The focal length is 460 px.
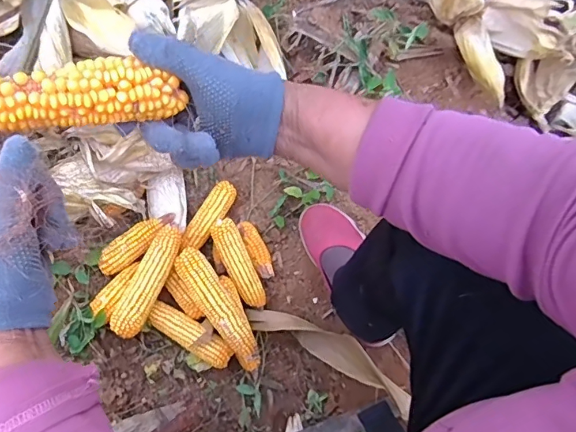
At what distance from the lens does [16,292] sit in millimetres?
244

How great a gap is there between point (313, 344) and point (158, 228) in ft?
1.082

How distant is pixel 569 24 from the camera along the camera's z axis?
0.785 meters

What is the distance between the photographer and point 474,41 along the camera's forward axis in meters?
0.821

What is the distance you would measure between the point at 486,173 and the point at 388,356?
21.00 inches

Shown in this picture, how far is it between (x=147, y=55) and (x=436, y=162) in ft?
0.699

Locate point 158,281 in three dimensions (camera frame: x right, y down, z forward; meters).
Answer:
(-0.205, 0.102, 0.694)

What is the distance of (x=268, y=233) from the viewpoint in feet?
2.725

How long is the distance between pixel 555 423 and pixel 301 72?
646mm

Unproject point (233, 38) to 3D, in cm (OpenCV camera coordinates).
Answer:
(-10.1, -31.5, 80.7)

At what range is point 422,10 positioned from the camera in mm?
873

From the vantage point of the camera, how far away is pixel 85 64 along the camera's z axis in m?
0.286

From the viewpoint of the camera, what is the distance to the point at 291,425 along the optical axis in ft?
2.610

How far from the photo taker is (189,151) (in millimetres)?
326

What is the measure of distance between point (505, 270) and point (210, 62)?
10.14 inches

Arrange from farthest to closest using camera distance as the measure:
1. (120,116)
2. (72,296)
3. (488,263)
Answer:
(72,296), (488,263), (120,116)

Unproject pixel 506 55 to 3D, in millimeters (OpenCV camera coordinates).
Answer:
(358, -272, 849)

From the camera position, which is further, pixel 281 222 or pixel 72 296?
pixel 281 222

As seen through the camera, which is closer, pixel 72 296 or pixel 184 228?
pixel 72 296

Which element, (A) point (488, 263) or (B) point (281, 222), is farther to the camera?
(B) point (281, 222)

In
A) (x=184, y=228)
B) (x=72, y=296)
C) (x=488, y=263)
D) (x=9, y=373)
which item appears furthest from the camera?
(x=184, y=228)

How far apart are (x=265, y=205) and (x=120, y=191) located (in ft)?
0.862

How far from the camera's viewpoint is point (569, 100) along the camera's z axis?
86.6cm
